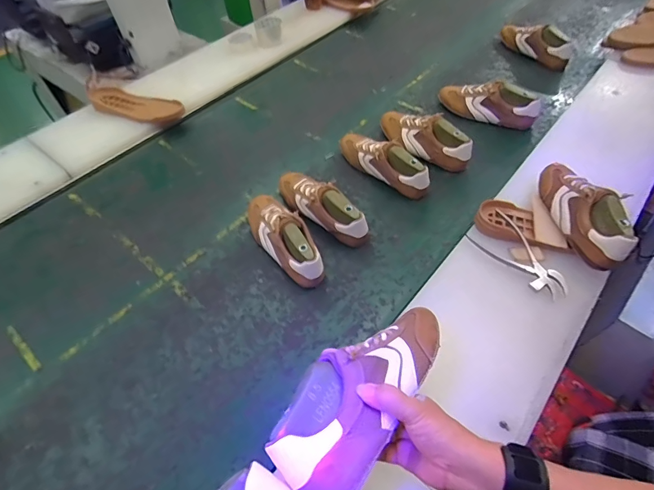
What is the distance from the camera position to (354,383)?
0.381 meters

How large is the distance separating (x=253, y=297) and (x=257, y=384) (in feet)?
0.586

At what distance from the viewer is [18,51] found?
162.6 cm

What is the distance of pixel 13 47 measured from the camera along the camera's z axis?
162.7 cm

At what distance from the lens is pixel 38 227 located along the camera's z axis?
90.6 centimetres

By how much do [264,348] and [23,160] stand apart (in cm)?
83.8

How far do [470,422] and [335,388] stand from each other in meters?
0.283

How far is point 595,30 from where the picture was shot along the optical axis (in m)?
1.442

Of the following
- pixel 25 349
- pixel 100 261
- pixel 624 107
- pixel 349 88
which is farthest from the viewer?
pixel 349 88

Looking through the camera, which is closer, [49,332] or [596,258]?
[596,258]

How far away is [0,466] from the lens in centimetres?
60.5

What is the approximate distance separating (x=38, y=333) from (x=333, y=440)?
26.58 inches

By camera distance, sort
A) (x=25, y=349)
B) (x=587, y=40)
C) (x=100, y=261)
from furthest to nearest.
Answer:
(x=587, y=40), (x=100, y=261), (x=25, y=349)

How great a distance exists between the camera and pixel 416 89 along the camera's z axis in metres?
1.217

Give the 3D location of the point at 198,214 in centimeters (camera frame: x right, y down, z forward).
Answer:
(-30.3, -7.2, 92.3)

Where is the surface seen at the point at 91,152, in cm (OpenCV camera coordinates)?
(-62.0, -24.5, 103.6)

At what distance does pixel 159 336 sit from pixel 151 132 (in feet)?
2.040

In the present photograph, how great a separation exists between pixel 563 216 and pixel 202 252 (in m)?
0.729

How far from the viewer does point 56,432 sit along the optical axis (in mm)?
629

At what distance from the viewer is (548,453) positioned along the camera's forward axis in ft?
2.502

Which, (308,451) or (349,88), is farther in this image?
(349,88)

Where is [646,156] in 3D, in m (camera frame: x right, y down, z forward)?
(0.835, -0.230, 0.996)

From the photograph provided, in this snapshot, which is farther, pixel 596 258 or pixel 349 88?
pixel 349 88
